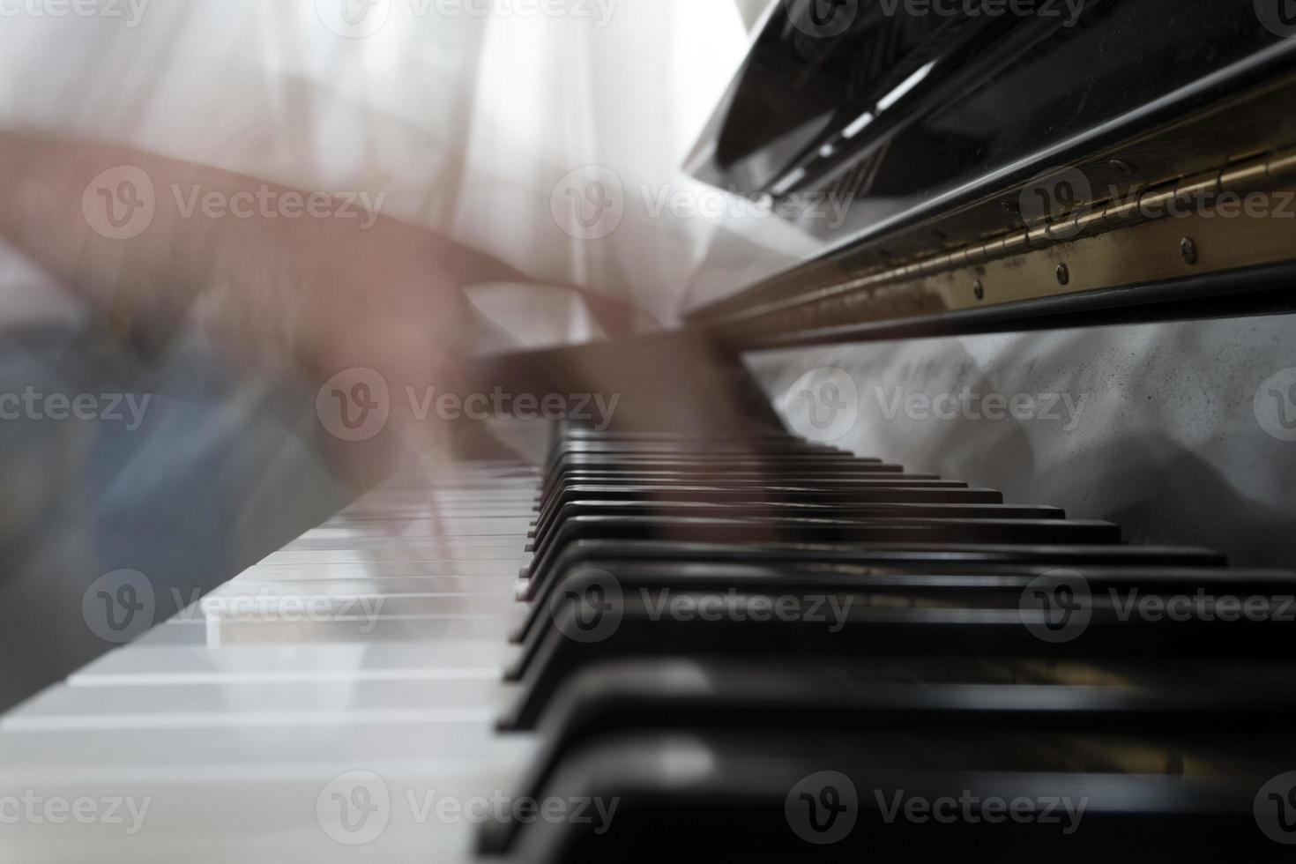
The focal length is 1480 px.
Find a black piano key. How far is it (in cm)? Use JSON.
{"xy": [901, 579], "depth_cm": 17.8}
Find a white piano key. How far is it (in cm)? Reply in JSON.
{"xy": [301, 662], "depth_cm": 17.0}
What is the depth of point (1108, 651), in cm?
16.1
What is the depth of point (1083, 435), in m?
0.237
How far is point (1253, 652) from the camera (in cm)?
16.4
